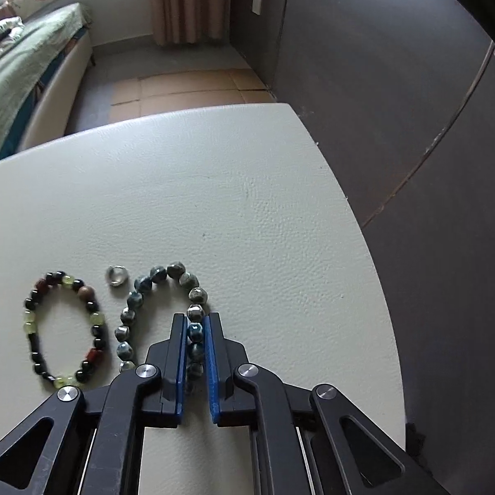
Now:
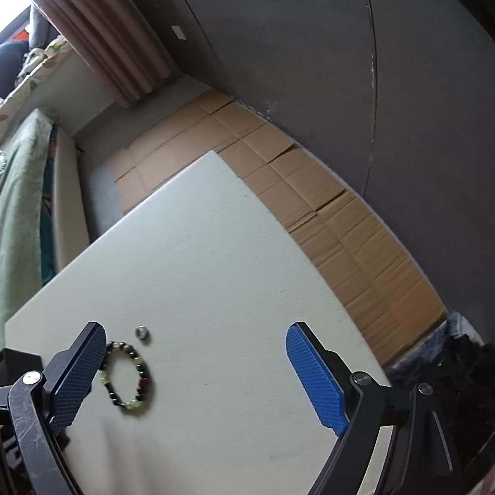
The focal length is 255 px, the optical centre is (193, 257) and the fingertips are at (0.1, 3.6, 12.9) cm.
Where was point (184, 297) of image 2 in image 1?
[195, 250]
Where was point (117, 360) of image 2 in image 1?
[61, 305]
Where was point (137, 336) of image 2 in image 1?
[108, 279]
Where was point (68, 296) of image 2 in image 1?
[21, 185]
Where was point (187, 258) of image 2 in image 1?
[213, 201]
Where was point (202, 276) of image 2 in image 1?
[228, 231]
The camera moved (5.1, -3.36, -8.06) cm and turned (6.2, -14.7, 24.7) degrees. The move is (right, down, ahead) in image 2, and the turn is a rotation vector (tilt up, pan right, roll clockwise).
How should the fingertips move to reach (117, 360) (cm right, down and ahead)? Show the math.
Match in image 1: (61, 305)
Lens distortion: noticeable, but triangulation still works here
Without the rotation = (61, 305) rotated by (-6.2, 14.7, -24.7) degrees = (166, 364)
Parallax in x = 166 − 117 = 49 px
Pixels from centre = 166 − 193 = -27 px
Depth = (focal length × move right − pixels from centre × move ahead) / parallax = (255 × 5.1 − (-27) × (-8.06)) / 49 = (1300.5 − 217.62) / 49 = 1082.88 / 49 = 22.1 cm
Right of the camera ≈ -7.2 cm
Down from the camera ≈ 9.8 cm
From the fingertips = (right, down, depth) − fingertips = (-7.2, 9.8, 22.1) − (0.1, 3.6, 12.9) = (-7.3, 6.2, 9.2) cm
If I closed now, would that point be between the fingertips? no
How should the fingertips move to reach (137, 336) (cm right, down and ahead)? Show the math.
Match in image 1: (108, 279)
Lens distortion: small
Without the rotation = (108, 279) rotated by (-6.2, 14.7, -24.7) degrees = (196, 324)
Parallax in x = 196 − 137 = 59 px
Pixels from centre = 196 − 193 = 3 px
Depth = (focal length × move right − pixels from centre × move ahead) / parallax = (255 × 5.1 − 3 × (-8.06)) / 59 = (1300.5 − (-24.18)) / 59 = 1324.68 / 59 = 22.5 cm
Right of the camera ≈ -5.2 cm
Down from the camera ≈ 7.3 cm
From the fingertips = (right, down, depth) − fingertips = (-5.2, 7.3, 22.5) − (0.1, 3.6, 12.9) = (-5.3, 3.7, 9.6) cm
If I closed now, would that point be between the fingertips? no
